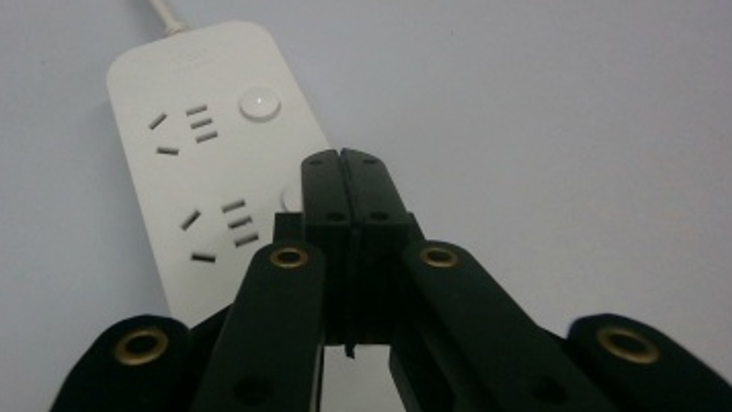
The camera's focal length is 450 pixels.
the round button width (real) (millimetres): 15
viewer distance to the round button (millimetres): 164
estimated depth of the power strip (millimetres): 152
